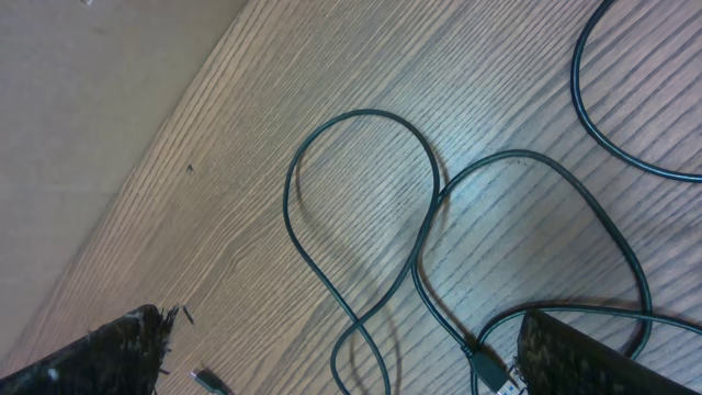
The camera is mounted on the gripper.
Query: The point at (533, 119) is how far from the camera? No need to be exact.
Result: approximately 24 cm
Query: Camera distance of the point at (660, 71)? No need to be exact.
Result: approximately 21 cm
Query: Verify: the point at (174, 154) has smaller depth from the camera than the point at (455, 341). True or false?
Result: false
